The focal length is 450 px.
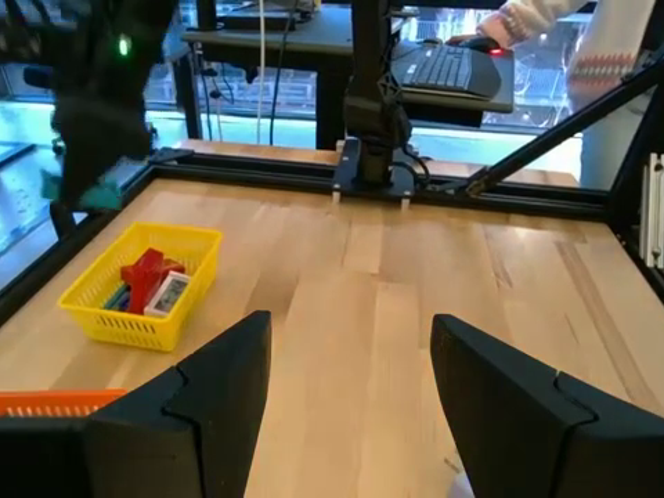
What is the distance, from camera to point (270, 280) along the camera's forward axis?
1.749 feet

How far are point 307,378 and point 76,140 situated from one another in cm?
27.5

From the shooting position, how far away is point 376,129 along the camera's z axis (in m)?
0.64

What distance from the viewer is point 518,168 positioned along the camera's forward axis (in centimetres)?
65.7

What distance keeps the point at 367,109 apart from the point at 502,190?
26.1cm

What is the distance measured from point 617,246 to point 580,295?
151 mm

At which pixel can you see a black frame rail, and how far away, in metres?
(277, 163), 0.765 metres

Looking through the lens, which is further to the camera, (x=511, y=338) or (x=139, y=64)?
(x=511, y=338)

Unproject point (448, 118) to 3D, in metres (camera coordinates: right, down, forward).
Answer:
(0.251, -0.282, 0.982)

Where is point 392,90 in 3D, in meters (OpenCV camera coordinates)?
(0.082, -0.219, 0.626)

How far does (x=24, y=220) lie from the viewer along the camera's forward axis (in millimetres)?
2182

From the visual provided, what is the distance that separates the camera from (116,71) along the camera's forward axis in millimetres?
315

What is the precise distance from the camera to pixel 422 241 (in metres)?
0.62

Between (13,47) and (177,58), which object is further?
(177,58)

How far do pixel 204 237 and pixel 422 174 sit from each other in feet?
1.27

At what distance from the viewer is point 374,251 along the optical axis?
0.59 m

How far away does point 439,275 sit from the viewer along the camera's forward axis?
558 mm

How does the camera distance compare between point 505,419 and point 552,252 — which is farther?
point 552,252
